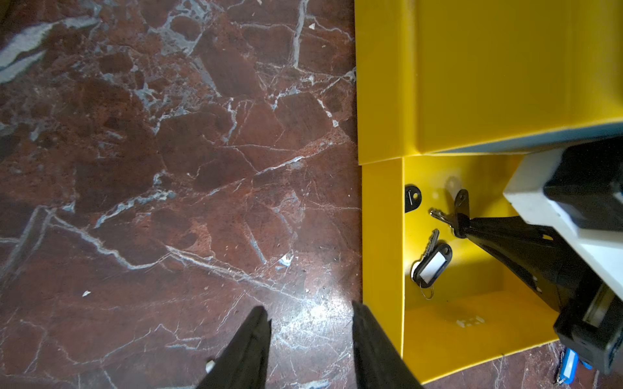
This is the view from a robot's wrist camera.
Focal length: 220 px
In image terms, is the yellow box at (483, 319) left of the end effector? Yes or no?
No
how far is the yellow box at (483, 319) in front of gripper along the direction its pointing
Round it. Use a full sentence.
Along where the gripper points, the separation between its tips and the yellow box at (483, 319) is 7 centimeters.
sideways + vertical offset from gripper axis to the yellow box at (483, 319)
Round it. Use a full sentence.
The sideways and vertical offset from the gripper's axis to the yellow box at (483, 319) is 16 centimeters to the right and 10 centimeters down.
